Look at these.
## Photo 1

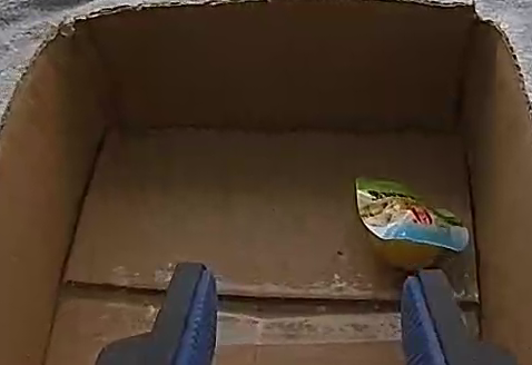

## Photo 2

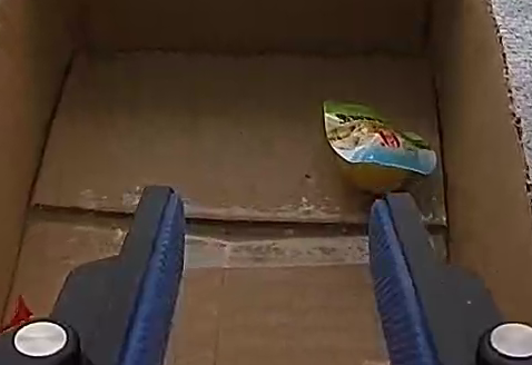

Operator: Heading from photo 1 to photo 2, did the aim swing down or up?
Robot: Down
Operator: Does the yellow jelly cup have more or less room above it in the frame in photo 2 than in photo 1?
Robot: Less
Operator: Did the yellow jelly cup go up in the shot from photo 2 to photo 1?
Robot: No
